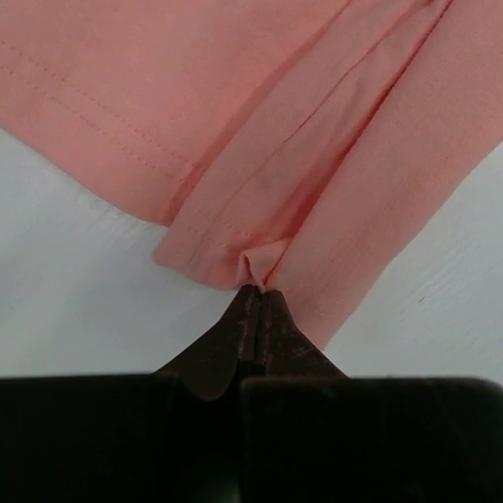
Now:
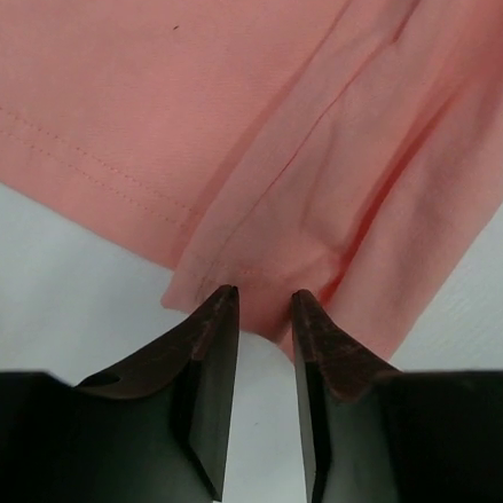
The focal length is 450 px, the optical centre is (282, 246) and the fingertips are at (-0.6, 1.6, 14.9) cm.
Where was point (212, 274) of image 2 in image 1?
[212, 232]
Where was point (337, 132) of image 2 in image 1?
[361, 90]
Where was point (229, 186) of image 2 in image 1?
[240, 140]
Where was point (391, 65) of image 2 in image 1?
[423, 26]
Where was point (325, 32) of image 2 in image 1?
out of view
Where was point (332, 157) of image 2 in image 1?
[353, 115]
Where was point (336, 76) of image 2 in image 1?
[366, 33]
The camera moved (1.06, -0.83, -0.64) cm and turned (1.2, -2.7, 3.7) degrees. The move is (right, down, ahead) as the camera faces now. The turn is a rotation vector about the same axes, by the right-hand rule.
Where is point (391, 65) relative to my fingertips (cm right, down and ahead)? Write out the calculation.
Match in image 1: (423, 26)
Lens distortion: small
Without the rotation = (423, 26) rotated by (-1.2, 2.7, -3.7) degrees = (431, 25)
Disparity in x = 431 − 391 = 40 px
Pixels from centre = 431 − 282 = 149 px
Depth = (focal length × move right − pixels from centre × move ahead) ÷ disparity = (450 × 1.06 − 149 × (-0.64)) ÷ 40 = (477 − (-95.36)) ÷ 40 = 572.36 ÷ 40 = 14.3 cm
Right of the camera = (x − centre x) × depth ÷ focal length = (391 − 282) × 14.3 ÷ 450 = 3.5 cm
Down from the camera = (y − centre y) × depth ÷ focal length = (65 − 246) × 14.3 ÷ 450 = -5.8 cm
Offset = (right, down, depth) − fingertips = (3.5, -5.8, 14.3) − (-0.6, 1.6, 14.9) = (4.1, -7.4, -0.6) cm
Between the fingers? no
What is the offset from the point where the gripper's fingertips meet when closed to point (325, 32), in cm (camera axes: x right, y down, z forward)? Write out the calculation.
Match in image 1: out of view, so can't triangulate
Depth by eye ≈ 13.8 cm
Right of the camera = (x − centre x) × depth ÷ focal length = (325 − 282) × 13.8 ÷ 450 = 1.3 cm
Down from the camera = (y − centre y) × depth ÷ focal length = (32 − 246) × 13.8 ÷ 450 = -6.6 cm
Offset = (right, down, depth) − fingertips = (1.3, -6.6, 13.8) − (-0.6, 1.6, 14.9) = (1.9, -8.2, -1.1) cm
Between the fingers? no
